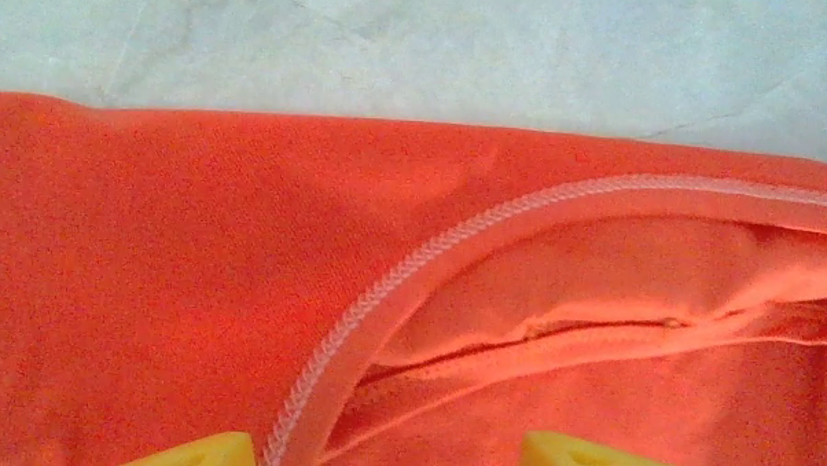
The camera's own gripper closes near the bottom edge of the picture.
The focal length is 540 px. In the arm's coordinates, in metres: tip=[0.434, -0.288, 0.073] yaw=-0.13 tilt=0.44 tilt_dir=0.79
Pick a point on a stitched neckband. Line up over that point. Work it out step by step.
Stitched neckband: at (404, 268)
Going straight down, the gripper lands at: (342, 387)
Offset right in the picture ≈ 0.016 m
Offset up in the picture ≈ 0.028 m
Picture right, in the arm's axes = (cos(yaw), sin(yaw)) = (cos(-0.13), sin(-0.13)) = (0.992, -0.130)
Picture up, in the arm's axes = (-sin(yaw), cos(yaw)) = (0.130, 0.992)
Move = offset right * picture right + offset up * picture up = 0.016 * (0.992, -0.130) + 0.028 * (0.130, 0.992) = (0.020, 0.026) m
Target = tip + move = (0.434, -0.288) + (0.020, 0.026) = (0.454, -0.262) m
Length of the move = sqrt(0.020^2 + 0.026^2) = 0.033 m
Lined up before the move (within 0.02 m)? 0.033 >= 0.02, so no
